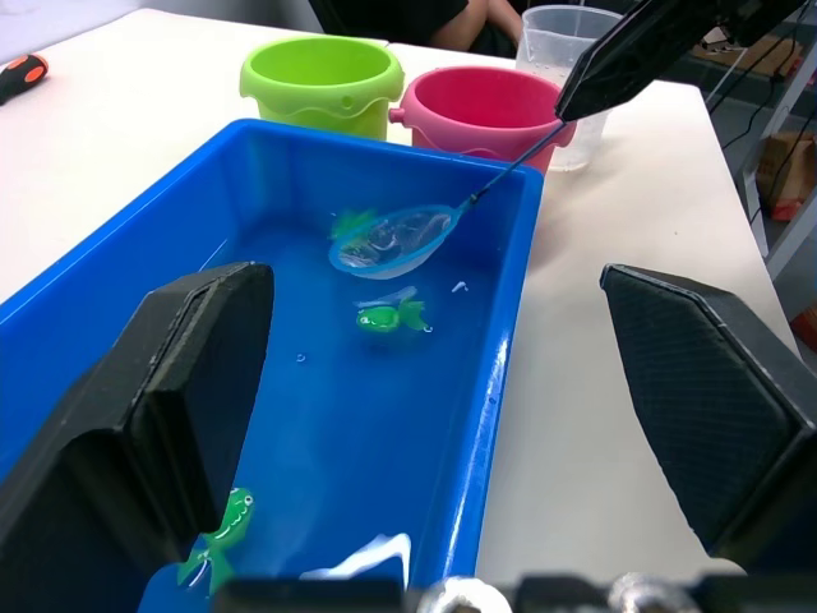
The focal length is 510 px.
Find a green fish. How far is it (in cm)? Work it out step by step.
Pixel: (381, 318)
Edges: (356, 319), (420, 315)
Span in pixels = √((420 - 356)² + (319 - 315)²) = 64 px
Physical span ≈ 3.3 cm
Distance from the camera = focal length × physical span / span in pixels = 510 × 3.3 / 64 = 26.3 cm
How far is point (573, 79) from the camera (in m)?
0.205
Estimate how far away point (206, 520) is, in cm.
6.7
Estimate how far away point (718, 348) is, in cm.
6.4
